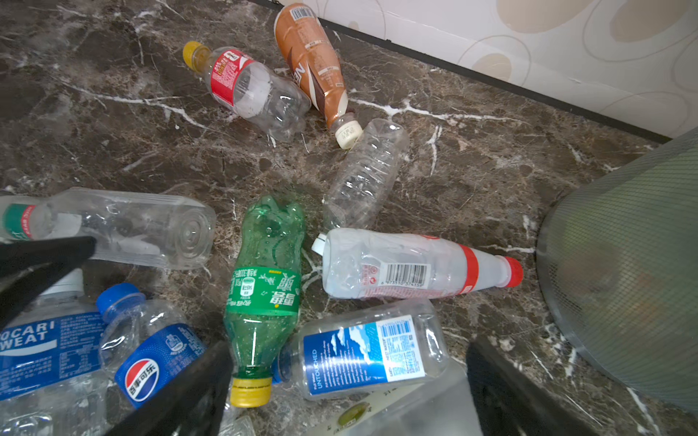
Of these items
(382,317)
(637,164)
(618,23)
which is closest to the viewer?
(382,317)

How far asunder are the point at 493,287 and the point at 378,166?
0.181 meters

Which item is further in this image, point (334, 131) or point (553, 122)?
point (553, 122)

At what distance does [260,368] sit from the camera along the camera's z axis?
0.638 ft

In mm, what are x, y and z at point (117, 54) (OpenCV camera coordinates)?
(-315, -206, 331)

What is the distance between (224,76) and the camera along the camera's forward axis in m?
0.262

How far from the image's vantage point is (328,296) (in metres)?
0.264

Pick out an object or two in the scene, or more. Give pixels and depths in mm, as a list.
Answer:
- bin (623,263): 202 mm
- blue-labelled bottle (363,354): 188 mm

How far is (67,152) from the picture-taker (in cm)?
29.0

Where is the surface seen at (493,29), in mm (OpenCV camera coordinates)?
(198, -239, 334)

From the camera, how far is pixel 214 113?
314mm

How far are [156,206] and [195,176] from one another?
0.080m

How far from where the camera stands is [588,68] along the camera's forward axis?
1.089 feet

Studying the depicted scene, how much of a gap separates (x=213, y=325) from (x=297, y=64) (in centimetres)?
28.3

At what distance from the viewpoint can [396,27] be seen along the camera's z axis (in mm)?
372

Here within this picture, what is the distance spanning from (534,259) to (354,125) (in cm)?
25.6

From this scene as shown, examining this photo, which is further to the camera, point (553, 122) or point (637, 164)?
point (553, 122)

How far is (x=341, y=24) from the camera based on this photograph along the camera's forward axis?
0.394 meters
